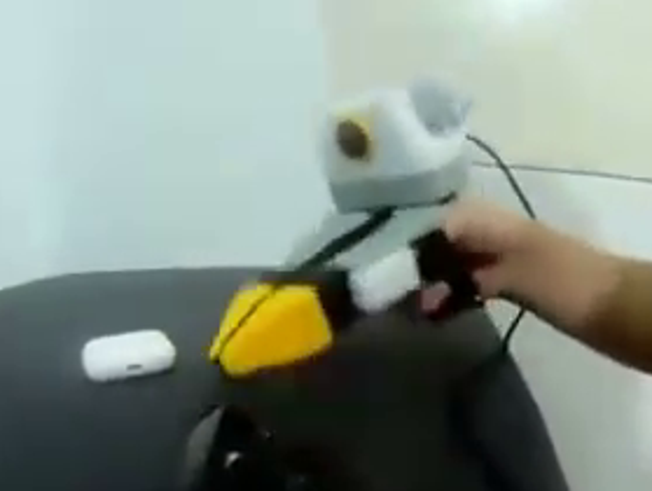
I'm trying to figure out how much farther back the point at (157, 293) is than the point at (386, 393). Any idea? I need it in cm. Just the number. -> 30.6
Depth of the point at (564, 256) from the viewer? I need it in cm. Just the number. -> 29.3
The point at (622, 293) and the point at (564, 256): distance? I need it in cm. Just the number. -> 5.1
How far is the point at (290, 379) from me, looking through this camera? I need it in cm. Just the number. -> 27.2
Tell me which of the point at (372, 307) and the point at (132, 12) sits nearer to the lens. -> point at (372, 307)
Does the gap between the lens and the point at (622, 293) exceed 60cm? Answer yes or no. -> no
Judging from the image, how far is the point at (132, 12) from the point at (290, 379)? I need it in cm. Just the number. -> 72.6
